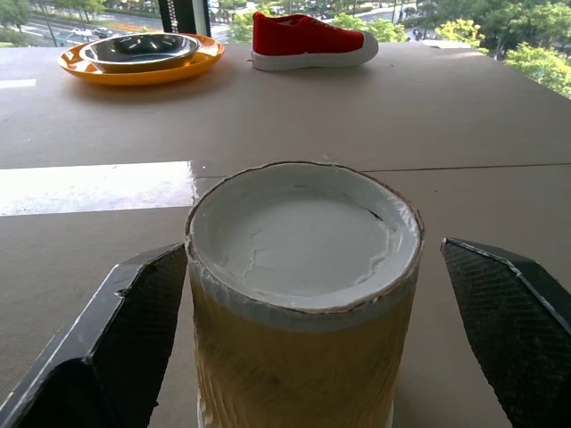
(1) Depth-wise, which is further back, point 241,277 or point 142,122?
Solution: Point 142,122.
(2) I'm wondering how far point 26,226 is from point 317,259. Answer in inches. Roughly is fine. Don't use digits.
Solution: Eight inches.
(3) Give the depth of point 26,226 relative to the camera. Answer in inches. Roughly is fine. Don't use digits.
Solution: Eight inches.
